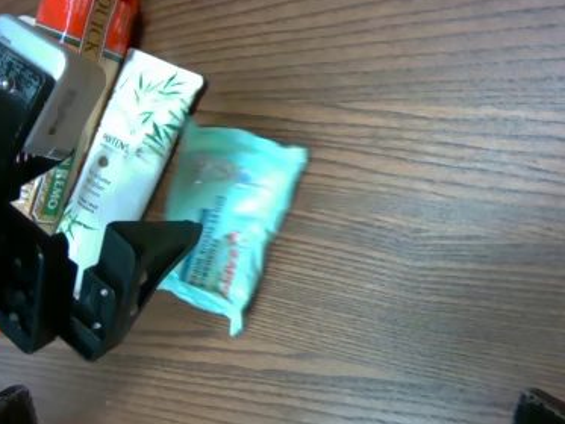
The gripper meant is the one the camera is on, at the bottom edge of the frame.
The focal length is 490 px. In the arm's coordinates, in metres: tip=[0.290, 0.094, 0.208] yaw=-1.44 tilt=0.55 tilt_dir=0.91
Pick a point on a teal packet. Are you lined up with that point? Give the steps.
Teal packet: pixel (237, 174)
Going straight down, the gripper lands at: (416, 277)
Error right in the image ≈ -0.116 m
Error up in the image ≈ 0.064 m
Image right, in the arm's axes = (cos(yaw), sin(yaw)) = (cos(-1.44), sin(-1.44)) = (0.130, -0.991)
Image up, in the arm's axes = (-sin(yaw), cos(yaw)) = (0.991, 0.130)
Move = error right × image right + error up × image up = -0.116 × (0.130, -0.991) + 0.064 × (0.991, 0.130) = (0.048, 0.123) m
Target = tip + move = (0.290, 0.094) + (0.048, 0.123) = (0.338, 0.217) m
Distance to move = √(0.048² + 0.123²) = 0.132 m
Lined up (within 0.02 m)? 0.132 ≥ 0.02, so no
